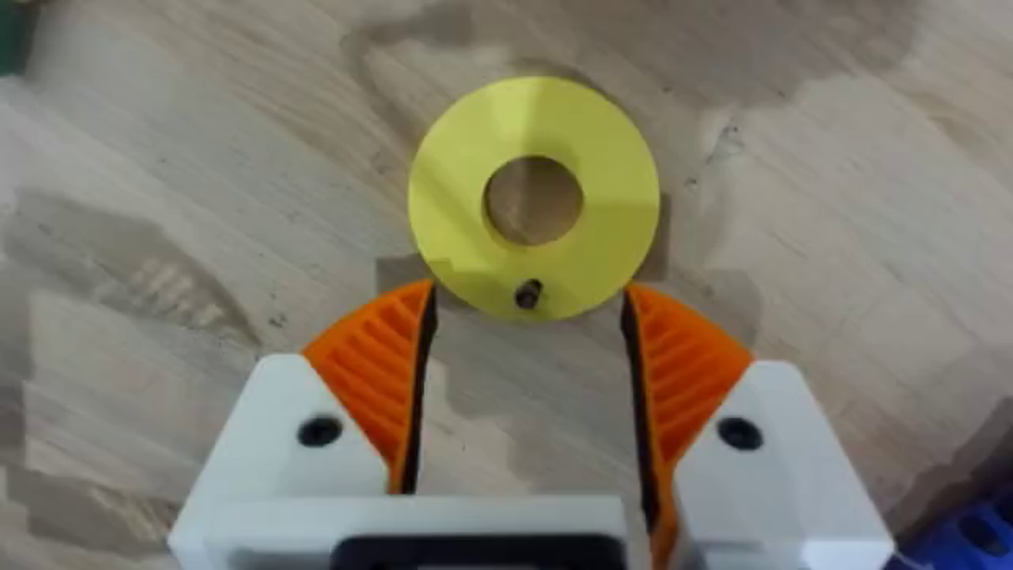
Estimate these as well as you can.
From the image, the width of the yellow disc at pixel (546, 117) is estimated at 0.09 m.
